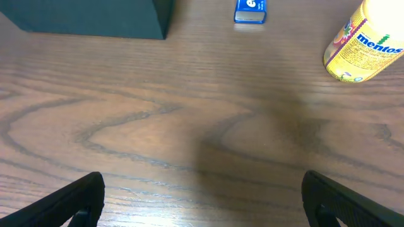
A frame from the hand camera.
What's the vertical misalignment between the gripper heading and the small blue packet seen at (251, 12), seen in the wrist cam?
Just 3.1 inches up.
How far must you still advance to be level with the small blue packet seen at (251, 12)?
Around 8.1 inches forward.
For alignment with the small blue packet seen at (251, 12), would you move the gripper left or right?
For the small blue packet seen at (251, 12), it's right.
